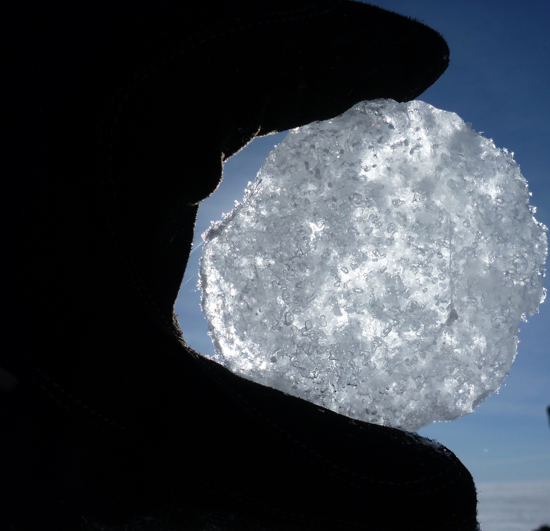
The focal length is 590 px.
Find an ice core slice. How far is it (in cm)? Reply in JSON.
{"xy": [379, 267], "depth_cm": 13.5}
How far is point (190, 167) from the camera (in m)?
0.101
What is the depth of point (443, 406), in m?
0.140
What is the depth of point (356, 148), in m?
0.137
